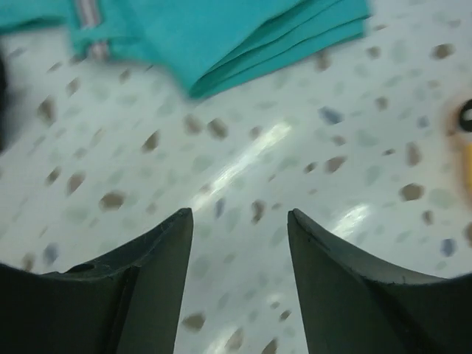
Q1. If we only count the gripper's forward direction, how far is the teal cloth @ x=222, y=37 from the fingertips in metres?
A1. 0.154 metres.

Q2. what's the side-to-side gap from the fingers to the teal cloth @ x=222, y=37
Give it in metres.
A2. 0.015 metres left.

